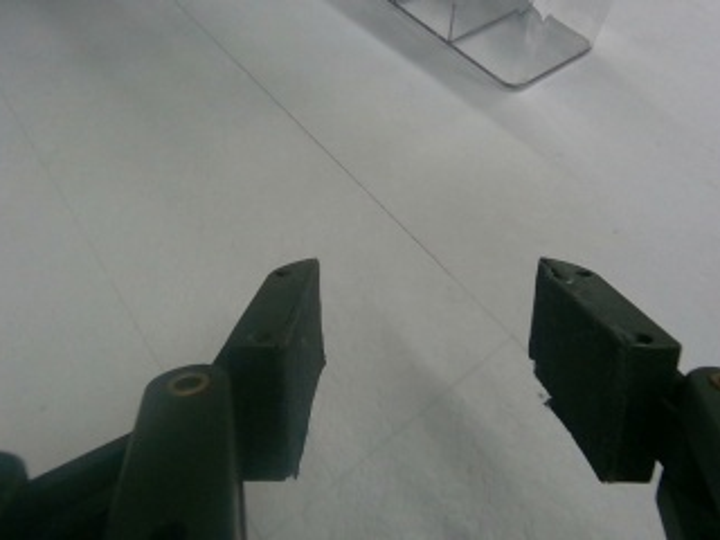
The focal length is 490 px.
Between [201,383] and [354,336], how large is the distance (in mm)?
91

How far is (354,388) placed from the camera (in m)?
0.148

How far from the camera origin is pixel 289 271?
3.86 inches

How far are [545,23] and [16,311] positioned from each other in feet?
0.743

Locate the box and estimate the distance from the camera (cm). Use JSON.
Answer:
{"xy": [505, 39], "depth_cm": 20.1}

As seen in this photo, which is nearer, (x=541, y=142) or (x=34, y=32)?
(x=541, y=142)

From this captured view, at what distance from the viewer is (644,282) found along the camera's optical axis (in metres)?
0.164

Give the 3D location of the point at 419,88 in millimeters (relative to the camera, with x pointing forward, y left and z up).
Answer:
(217, -27, 81)

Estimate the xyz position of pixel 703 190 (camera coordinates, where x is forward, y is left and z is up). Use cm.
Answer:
(18.4, -13.5, 3.1)

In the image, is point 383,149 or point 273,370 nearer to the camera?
point 273,370

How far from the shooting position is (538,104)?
8.28 inches

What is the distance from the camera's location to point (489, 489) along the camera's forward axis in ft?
0.432

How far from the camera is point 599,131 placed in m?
0.201

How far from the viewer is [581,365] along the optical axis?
3.15 inches

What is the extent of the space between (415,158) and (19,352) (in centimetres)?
15.1

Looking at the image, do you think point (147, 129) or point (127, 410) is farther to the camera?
point (147, 129)

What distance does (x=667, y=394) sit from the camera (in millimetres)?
68

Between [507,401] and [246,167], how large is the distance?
0.130 meters
